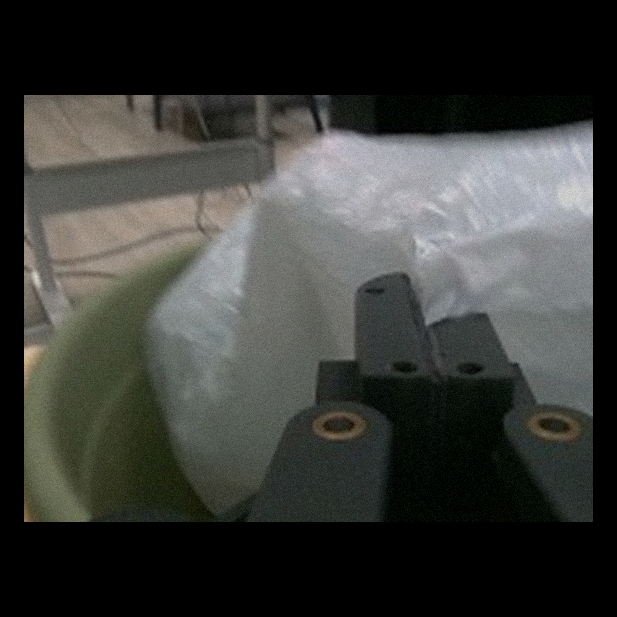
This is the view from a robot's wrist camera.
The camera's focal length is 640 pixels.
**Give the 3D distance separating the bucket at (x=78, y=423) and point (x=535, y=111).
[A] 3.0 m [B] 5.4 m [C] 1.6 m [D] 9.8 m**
C

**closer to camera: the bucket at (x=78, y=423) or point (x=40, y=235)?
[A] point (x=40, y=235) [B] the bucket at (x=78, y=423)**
B

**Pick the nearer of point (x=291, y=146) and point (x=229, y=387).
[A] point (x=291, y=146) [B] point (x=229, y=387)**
B

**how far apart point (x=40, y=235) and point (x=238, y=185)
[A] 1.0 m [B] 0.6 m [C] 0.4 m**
B

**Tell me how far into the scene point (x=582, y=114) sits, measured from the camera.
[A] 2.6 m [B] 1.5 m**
B

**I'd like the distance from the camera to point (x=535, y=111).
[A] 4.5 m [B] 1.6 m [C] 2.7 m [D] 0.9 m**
B

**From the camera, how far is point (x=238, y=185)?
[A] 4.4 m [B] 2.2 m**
B

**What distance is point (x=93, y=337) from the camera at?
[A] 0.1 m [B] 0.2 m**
B

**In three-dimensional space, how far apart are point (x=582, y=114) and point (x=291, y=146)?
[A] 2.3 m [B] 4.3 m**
A

